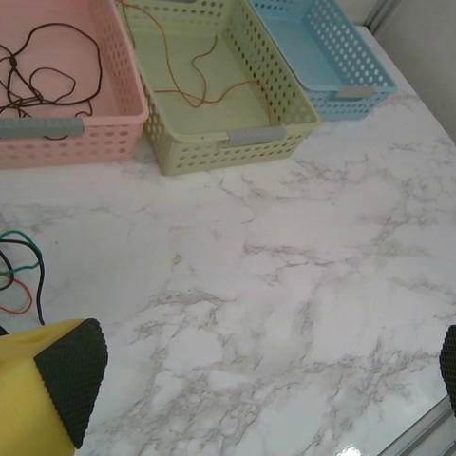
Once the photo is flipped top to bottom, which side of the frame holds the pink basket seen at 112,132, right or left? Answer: left
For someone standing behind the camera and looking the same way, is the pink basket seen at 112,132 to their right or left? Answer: left
